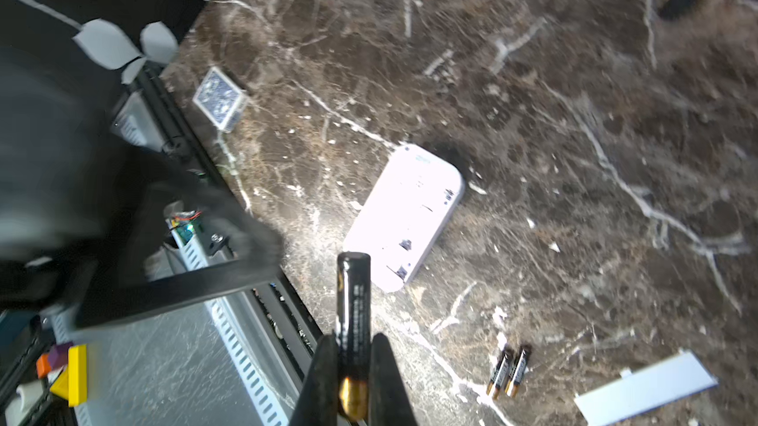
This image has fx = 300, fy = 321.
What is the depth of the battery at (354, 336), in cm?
8.3
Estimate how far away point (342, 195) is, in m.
0.39
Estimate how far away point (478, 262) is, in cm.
31.1
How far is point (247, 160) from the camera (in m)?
0.46
